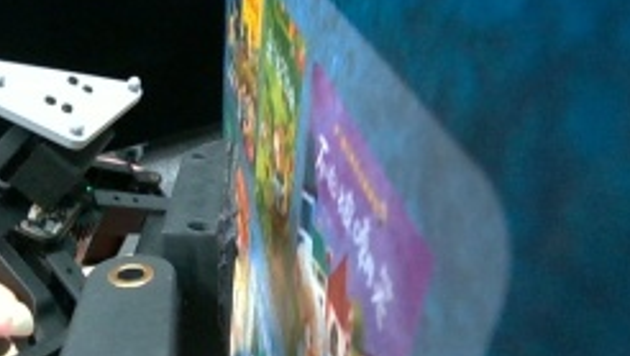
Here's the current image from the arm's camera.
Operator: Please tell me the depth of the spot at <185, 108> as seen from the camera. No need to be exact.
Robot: Maybe 1468 millimeters.
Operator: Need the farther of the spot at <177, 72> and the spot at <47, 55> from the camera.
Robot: That would be the spot at <177, 72>.
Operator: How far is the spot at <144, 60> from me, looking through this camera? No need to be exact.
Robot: Maybe 1290 millimeters.
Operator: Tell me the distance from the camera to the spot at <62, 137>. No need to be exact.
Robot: I'd say 196 millimeters.
